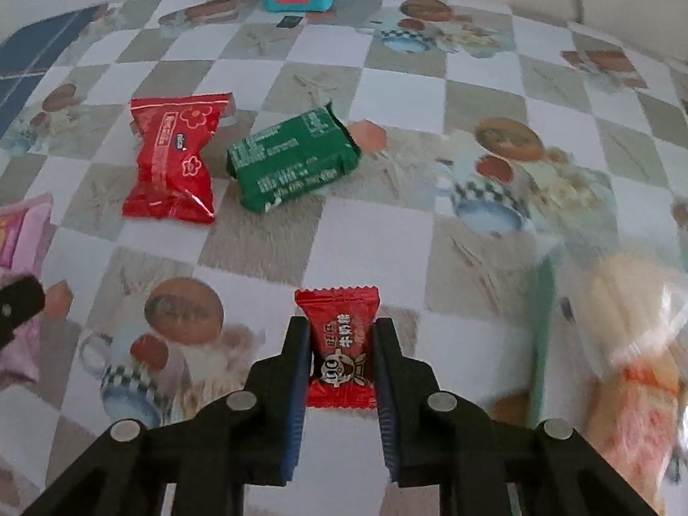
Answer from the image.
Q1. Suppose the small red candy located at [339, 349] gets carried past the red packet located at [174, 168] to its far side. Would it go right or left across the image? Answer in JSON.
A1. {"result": "left"}

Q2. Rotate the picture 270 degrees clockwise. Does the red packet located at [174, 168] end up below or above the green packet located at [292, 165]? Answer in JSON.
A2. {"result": "below"}

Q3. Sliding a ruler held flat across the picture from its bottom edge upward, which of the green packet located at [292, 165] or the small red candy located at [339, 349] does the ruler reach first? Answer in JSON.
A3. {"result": "the small red candy"}

